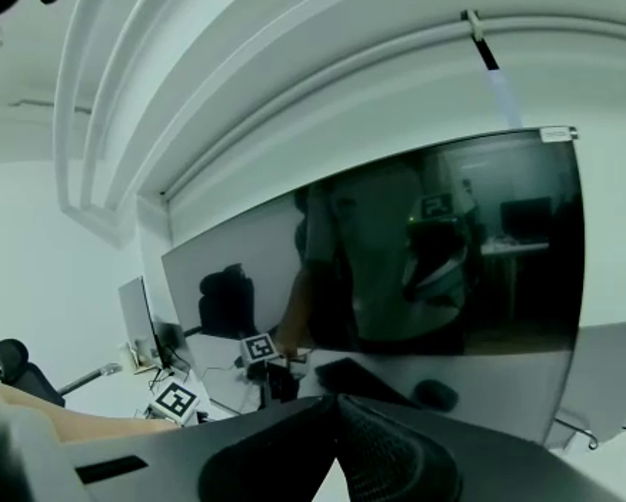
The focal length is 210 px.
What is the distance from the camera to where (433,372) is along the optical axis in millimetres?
151

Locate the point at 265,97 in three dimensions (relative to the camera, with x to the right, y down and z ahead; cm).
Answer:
(-19.4, -59.7, 78.1)

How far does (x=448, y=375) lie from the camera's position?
0.144m

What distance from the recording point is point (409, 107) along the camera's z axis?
0.536m

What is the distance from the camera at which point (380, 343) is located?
0.176 metres

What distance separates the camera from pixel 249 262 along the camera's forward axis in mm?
262

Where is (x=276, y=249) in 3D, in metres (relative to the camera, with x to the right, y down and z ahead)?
(-0.039, -0.002, 0.234)

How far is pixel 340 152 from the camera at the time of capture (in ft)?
2.168

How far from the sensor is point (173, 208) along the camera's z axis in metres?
1.365

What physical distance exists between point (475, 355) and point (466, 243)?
9.2 centimetres

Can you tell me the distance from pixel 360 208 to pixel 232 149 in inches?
39.03

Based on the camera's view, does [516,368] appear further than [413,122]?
No

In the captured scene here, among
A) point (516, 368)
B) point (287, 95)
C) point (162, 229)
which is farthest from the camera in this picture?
point (162, 229)

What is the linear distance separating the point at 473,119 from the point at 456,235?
546 mm

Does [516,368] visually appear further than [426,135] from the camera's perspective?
No

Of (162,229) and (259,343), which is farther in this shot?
(162,229)

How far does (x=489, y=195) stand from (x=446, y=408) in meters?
0.190

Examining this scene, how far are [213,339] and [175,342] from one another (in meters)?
0.667

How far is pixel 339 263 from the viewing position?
0.193 m

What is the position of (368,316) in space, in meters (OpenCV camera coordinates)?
(0.049, 0.058, 0.182)

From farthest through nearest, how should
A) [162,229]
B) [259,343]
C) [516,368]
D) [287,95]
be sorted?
1. [162,229]
2. [287,95]
3. [259,343]
4. [516,368]

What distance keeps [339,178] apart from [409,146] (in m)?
0.481

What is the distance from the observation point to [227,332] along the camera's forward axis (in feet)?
1.032
